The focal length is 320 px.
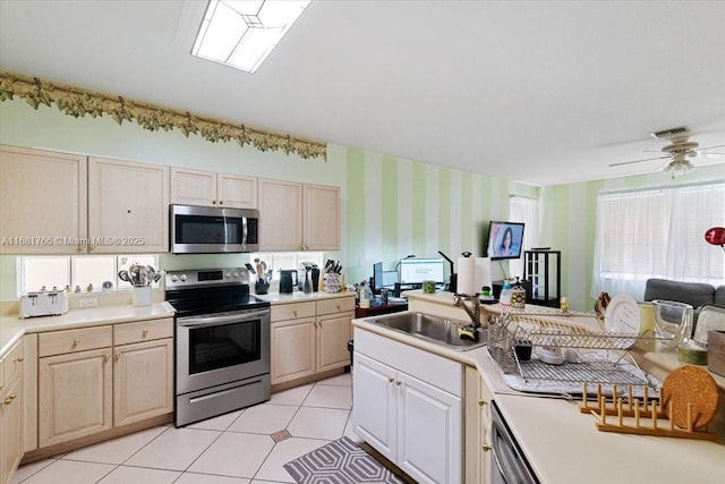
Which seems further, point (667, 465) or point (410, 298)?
point (410, 298)

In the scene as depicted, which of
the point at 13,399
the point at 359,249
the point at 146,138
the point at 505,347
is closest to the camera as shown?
the point at 505,347

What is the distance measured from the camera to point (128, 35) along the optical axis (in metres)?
1.82

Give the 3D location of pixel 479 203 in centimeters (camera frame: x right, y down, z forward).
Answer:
(202, -66, 554)

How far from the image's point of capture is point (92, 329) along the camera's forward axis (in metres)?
2.17

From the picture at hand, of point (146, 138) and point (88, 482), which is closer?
point (88, 482)

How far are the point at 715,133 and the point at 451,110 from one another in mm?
2898

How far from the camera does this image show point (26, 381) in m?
1.96

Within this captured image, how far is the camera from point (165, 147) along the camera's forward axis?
2875 millimetres

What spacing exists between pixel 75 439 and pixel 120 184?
1.79m

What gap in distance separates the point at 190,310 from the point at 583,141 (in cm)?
428

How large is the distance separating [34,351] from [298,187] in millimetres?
2301

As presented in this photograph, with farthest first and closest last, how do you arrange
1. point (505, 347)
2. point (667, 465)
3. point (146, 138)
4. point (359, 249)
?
point (359, 249), point (146, 138), point (505, 347), point (667, 465)

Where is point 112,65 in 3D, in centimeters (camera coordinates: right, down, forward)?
(-165, -117, 213)

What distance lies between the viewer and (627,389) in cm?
116

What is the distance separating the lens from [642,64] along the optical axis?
6.67 feet

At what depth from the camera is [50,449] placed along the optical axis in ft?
6.92

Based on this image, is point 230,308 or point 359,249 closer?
point 230,308

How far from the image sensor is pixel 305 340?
3139 millimetres

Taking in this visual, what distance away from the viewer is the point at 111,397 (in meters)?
2.24

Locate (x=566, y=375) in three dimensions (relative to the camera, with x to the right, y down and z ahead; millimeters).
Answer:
(823, 538, 1298)

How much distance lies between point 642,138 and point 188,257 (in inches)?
190

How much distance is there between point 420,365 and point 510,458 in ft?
2.41
